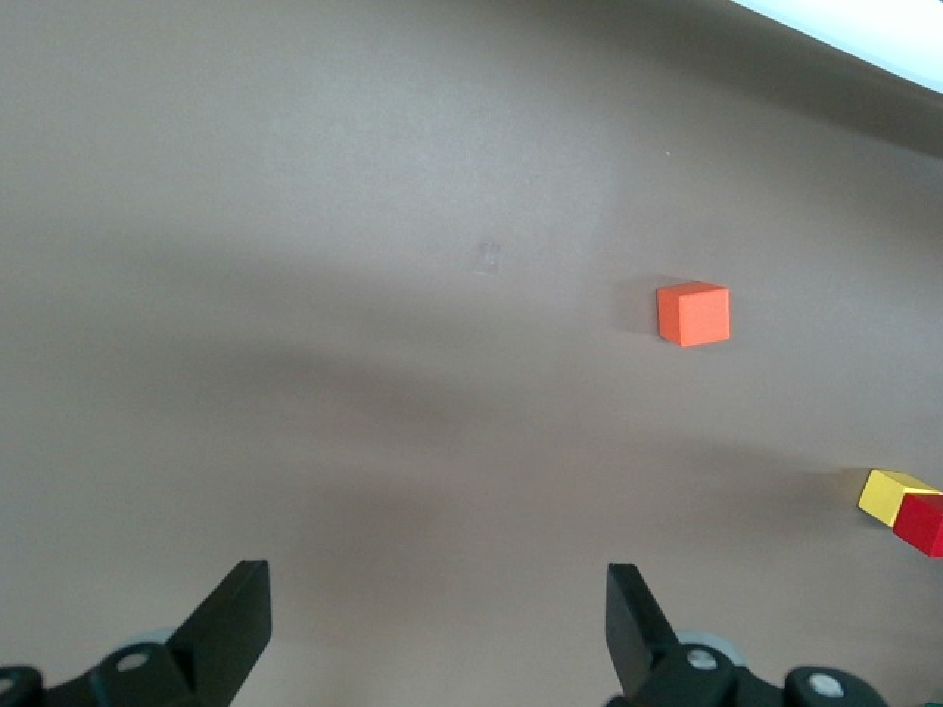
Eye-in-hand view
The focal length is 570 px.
Input: Is 80 centimetres more than the distance from the fingertips to the orange cube?
Output: yes
